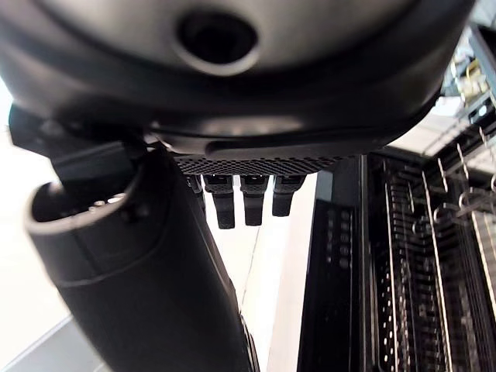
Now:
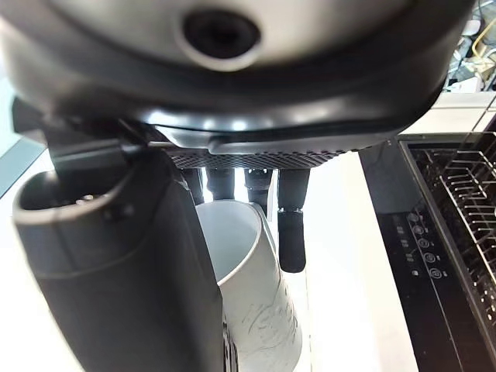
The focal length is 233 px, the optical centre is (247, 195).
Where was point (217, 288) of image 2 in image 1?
on the gripper
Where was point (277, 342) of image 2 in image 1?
hidden
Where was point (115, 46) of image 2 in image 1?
on the gripper
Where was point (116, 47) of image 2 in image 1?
on the gripper
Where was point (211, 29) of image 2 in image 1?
on the gripper
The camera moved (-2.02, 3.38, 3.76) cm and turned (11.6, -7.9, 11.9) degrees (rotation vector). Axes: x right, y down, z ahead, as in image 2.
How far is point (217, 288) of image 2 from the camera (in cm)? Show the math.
In image 1: it moves with the camera, so can't triangulate
Depth by eye ~ 8.1 cm
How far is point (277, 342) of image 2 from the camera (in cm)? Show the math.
In image 1: hidden, so can't triangulate
Depth by eye ~ 13.8 cm
